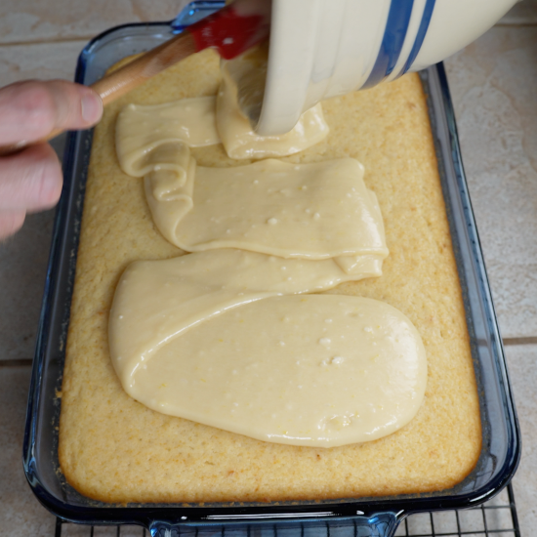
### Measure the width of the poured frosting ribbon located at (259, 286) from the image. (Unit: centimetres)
17.6cm

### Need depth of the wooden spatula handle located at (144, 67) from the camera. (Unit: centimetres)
46.2cm

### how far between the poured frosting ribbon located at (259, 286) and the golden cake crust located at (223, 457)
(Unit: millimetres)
99mm

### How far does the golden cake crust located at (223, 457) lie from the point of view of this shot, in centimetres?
46.3cm

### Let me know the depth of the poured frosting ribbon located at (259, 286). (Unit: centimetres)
48.7cm

